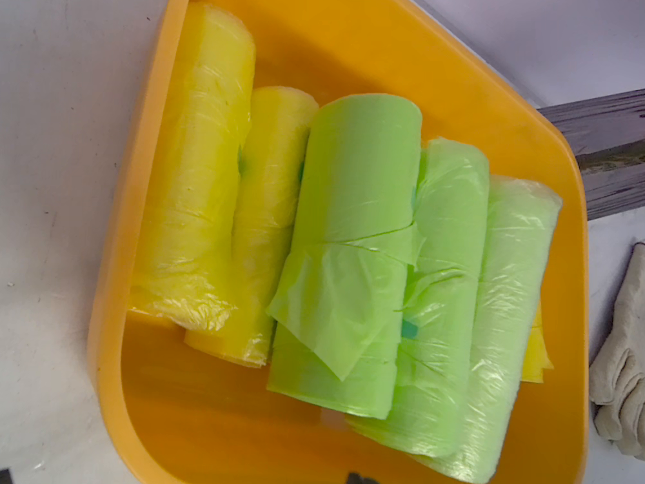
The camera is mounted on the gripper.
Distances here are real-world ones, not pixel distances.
[INFO] d(the spot at pixel (365, 53), the spot at pixel (235, 93)): 5 in.
[INFO] which farther the spot at pixel (365, 53) or the spot at pixel (235, 93): The spot at pixel (365, 53).
[INFO] the spot at pixel (62, 168) depth: 7 in.
[INFO] depth order the spot at pixel (215, 351) vs the spot at pixel (509, 193) - farther: The spot at pixel (509, 193).
[INFO] depth at the spot at pixel (485, 300): 10 in.
[INFO] straight-line distance the spot at pixel (215, 351) to the spot at pixel (384, 279): 3 in.
[INFO] distance camera to the spot at pixel (384, 279): 7 in.
